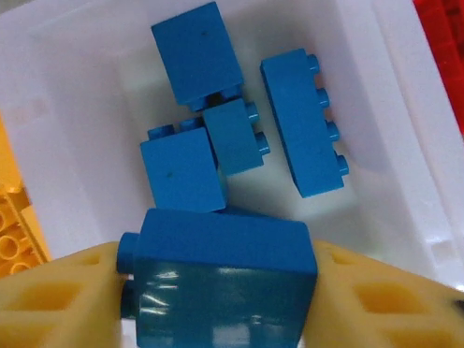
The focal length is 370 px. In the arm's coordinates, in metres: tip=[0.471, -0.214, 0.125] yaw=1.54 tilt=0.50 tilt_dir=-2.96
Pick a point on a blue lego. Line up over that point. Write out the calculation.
Blue lego: pixel (227, 244)
Where the gripper would land: (212, 238)
Gap right in the image ~ 0.006 m
Gap up in the image ~ 0.004 m
Image right, in the arm's axes = (cos(yaw), sin(yaw)) = (cos(1.54), sin(1.54)) = (0.031, 1.000)
Image up, in the arm's axes = (-sin(yaw), cos(yaw)) = (-1.000, 0.031)
Move = gap right * image right + gap up * image up = 0.006 * (0.031, 1.000) + 0.004 * (-1.000, 0.031) = (-0.004, 0.006) m
Target = tip + move = (0.471, -0.214) + (-0.004, 0.006) = (0.467, -0.208) m
Distance to move = sqrt((-0.004)**2 + 0.006**2) = 0.007 m
Lined up already (within 0.02 m)? 0.007 < 0.02, so yes
